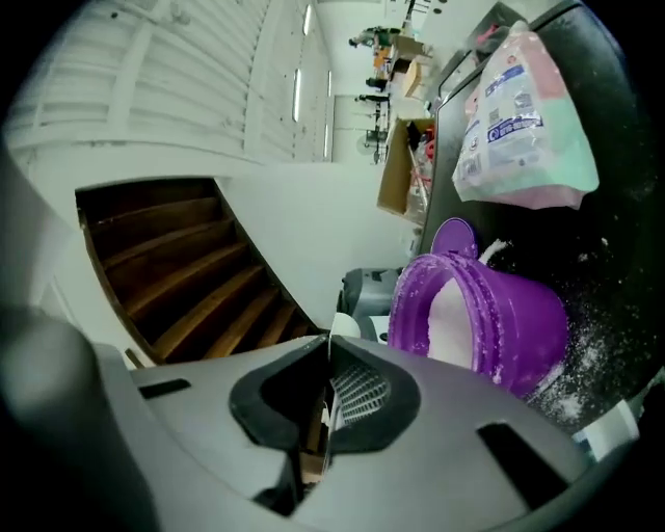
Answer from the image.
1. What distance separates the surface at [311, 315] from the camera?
roughly 1.737m
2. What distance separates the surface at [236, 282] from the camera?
roughly 1.188m
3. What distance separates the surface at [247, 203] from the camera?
roughly 1.416m
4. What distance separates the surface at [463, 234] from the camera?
roughly 0.255m
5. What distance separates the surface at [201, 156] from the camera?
roughly 0.955m
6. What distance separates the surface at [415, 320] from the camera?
roughly 0.199m
